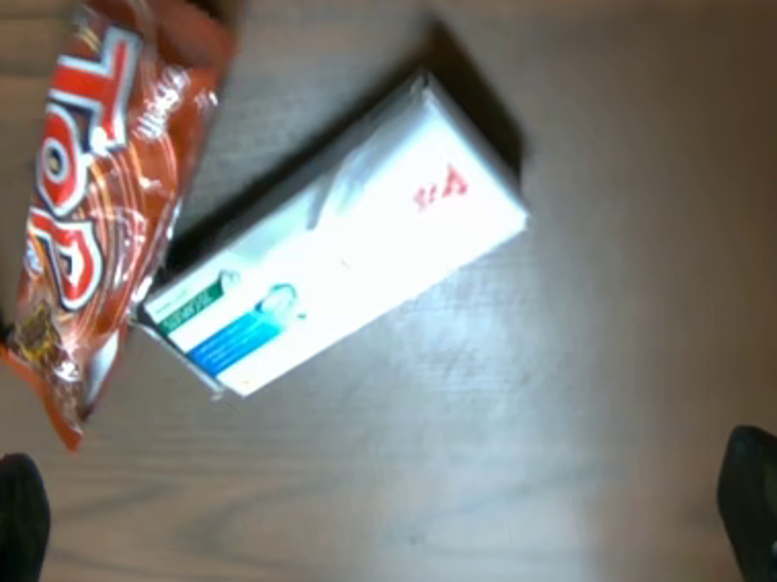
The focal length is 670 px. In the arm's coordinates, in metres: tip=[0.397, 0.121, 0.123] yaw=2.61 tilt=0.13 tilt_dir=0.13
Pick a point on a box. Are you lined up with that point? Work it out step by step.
Box: at (402, 205)
Going straight down, the gripper lands at: (408, 191)
Gap right in the image ≈ -0.002 m
Gap up in the image ≈ -0.005 m
Image right, in the arm's axes = (cos(yaw), sin(yaw)) = (cos(2.61), sin(2.61)) = (-0.862, 0.507)
Image up, in the arm's axes = (-sin(yaw), cos(yaw)) = (-0.507, -0.862)
Move = gap right × image right + gap up × image up = -0.002 × (-0.862, 0.507) + (-0.005) × (-0.507, -0.862) = (0.004, 0.003) m
New position = tip + move = (0.397, 0.121) + (0.004, 0.003) = (0.401, 0.124) m
Length of the move = √(0.004² + 0.003²) = 0.005 m
Lined up (within 0.02 m)? 0.005 < 0.02, so yes
